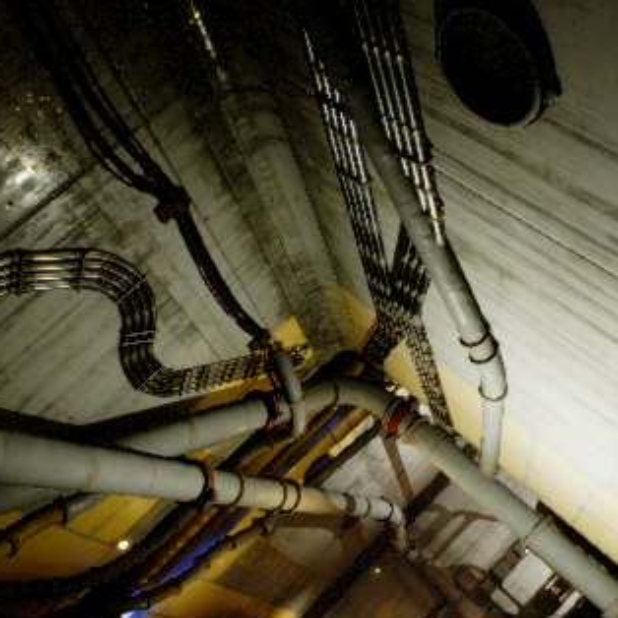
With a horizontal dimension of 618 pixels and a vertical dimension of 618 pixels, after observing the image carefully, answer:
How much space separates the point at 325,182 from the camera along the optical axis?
23.1 ft

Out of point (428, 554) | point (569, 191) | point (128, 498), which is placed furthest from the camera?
point (428, 554)

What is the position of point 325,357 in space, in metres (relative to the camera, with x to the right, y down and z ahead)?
(0.31, 0.90, 11.15)

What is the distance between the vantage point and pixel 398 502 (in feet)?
65.9

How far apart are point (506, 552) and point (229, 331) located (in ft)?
49.5

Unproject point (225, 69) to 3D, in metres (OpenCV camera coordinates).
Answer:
(-0.80, -2.27, 6.43)

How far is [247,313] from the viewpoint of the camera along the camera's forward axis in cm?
872

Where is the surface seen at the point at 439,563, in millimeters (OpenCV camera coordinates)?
(4359, 8516, 19977)

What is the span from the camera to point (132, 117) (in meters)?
6.10

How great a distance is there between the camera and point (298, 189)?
7766 millimetres

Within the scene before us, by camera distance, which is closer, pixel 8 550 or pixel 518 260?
pixel 518 260

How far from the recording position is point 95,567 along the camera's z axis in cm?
964

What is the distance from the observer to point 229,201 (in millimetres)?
7504

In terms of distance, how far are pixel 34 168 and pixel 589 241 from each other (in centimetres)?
456

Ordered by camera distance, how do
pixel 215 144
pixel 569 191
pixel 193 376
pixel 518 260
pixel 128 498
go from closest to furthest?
pixel 569 191 < pixel 518 260 < pixel 215 144 < pixel 193 376 < pixel 128 498

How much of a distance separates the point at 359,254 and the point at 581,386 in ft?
10.4

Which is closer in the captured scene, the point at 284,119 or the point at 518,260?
the point at 518,260

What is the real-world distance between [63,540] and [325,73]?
733cm

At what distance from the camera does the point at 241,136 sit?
7.08m

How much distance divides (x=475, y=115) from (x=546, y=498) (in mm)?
6678

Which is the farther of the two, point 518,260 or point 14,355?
point 14,355

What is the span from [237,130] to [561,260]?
386cm

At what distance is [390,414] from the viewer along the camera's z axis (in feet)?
35.1
